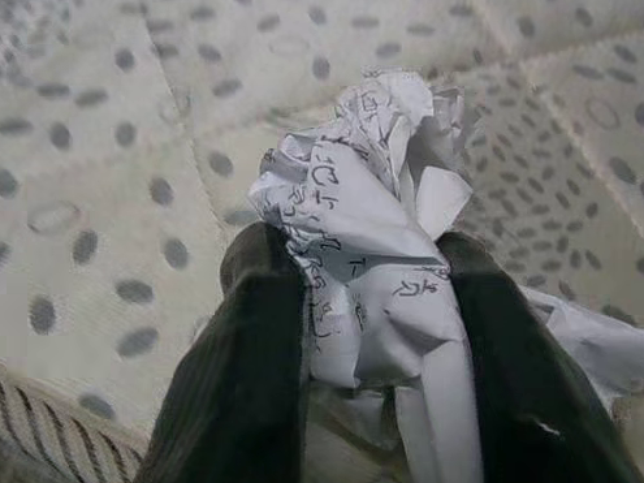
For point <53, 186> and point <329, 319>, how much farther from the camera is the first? around 3.6 cm
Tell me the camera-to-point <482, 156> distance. around 12.8 cm
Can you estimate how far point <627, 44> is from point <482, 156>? around 6.8 cm
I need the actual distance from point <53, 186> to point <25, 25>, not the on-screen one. around 5.5 cm
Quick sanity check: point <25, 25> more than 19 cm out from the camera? no
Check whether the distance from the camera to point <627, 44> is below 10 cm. no
